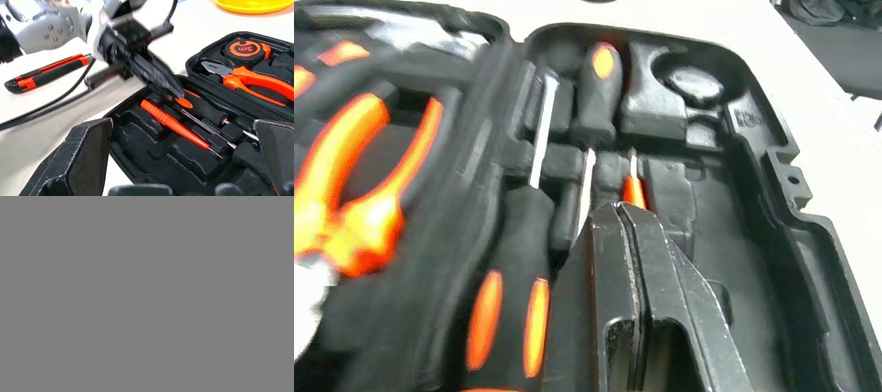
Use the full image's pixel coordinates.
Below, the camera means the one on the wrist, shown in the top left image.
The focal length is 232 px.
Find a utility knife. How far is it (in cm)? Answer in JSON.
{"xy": [47, 74], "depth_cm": 37.4}
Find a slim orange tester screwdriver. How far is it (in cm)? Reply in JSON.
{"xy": [173, 124], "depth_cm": 25.2}
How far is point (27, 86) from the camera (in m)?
0.364
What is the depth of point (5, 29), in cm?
22.9
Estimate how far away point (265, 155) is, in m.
0.095
